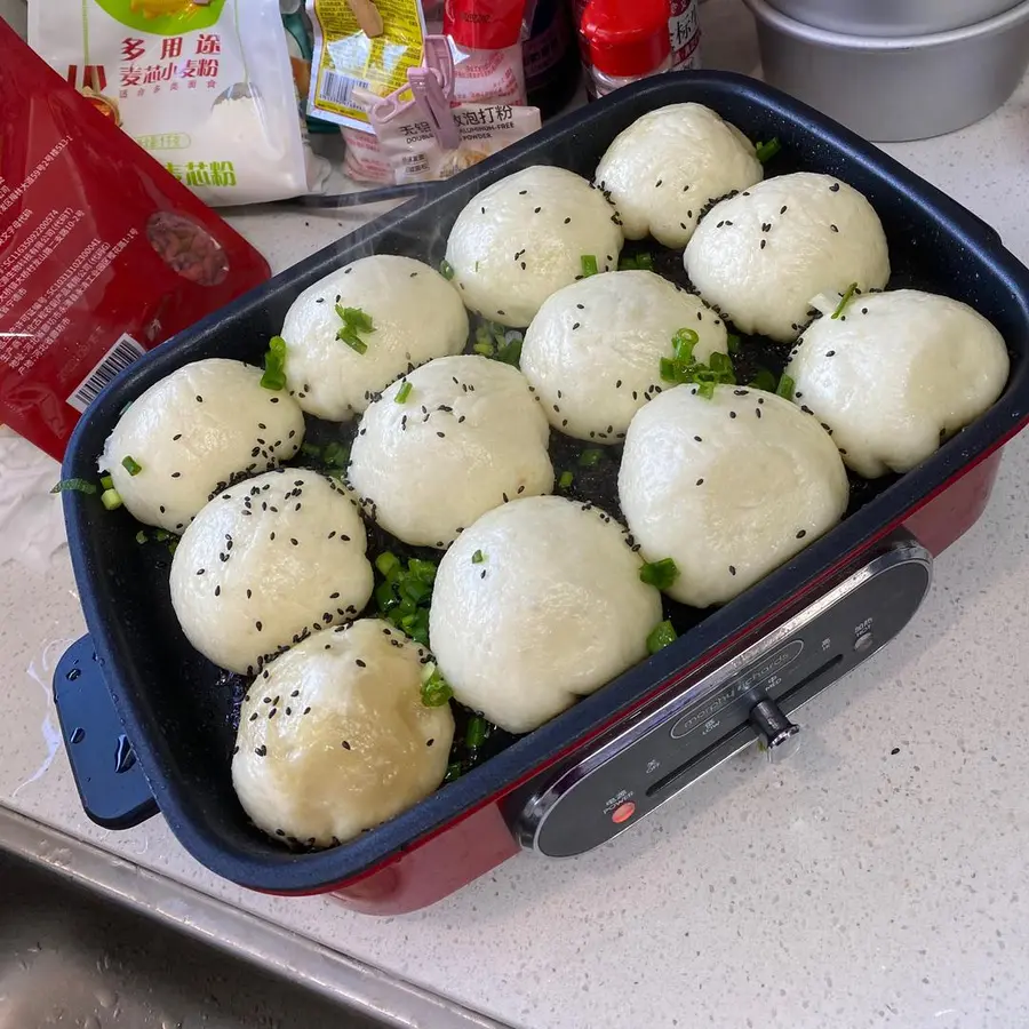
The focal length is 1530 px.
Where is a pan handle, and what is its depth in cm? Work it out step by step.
Location: (97, 743)
Opposite edges: (68, 649), (127, 828)
Apparent size = √((127 - 68)² + (828 - 649)²) = 188 px
Real size ≈ 6.8 cm
Distance = focal length × real size / apparent size = 1530 × 6.8 / 188 = 55.3 cm
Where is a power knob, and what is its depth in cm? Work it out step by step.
Location: (775, 730)
Opposite edges: (758, 701), (790, 756)
Apparent size = √((790 - 758)² + (756 - 701)²) = 64 px
Real size ≈ 2.2 cm
Distance = focal length × real size / apparent size = 1530 × 2.2 / 64 = 52.6 cm
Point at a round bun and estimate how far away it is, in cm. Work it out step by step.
Location: (539, 611)
Opposite edges: (456, 698), (619, 526)
Apparent size = √((619 - 456)² + (698 - 526)²) = 237 px
Real size ≈ 8.0 cm
Distance = focal length × real size / apparent size = 1530 × 8.0 / 237 = 51.6 cm
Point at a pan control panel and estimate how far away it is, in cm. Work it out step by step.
Location: (724, 708)
Opposite edges: (525, 845), (930, 567)
Apparent size = √((930 - 525)² + (845 - 567)²) = 491 px
Real size ≈ 16.3 cm
Distance = focal length × real size / apparent size = 1530 × 16.3 / 491 = 50.8 cm
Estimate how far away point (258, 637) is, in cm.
55.6
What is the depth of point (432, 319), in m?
0.61
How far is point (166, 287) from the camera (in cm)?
70.9
